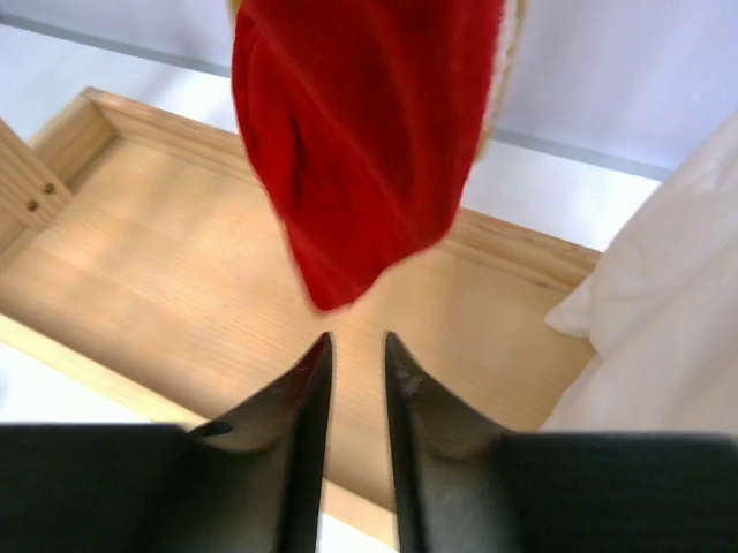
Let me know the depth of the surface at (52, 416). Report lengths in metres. 0.339
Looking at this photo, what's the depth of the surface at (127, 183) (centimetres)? 44.1
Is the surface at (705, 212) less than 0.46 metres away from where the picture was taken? yes
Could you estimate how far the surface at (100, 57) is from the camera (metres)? 0.549
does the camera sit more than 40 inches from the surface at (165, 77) no
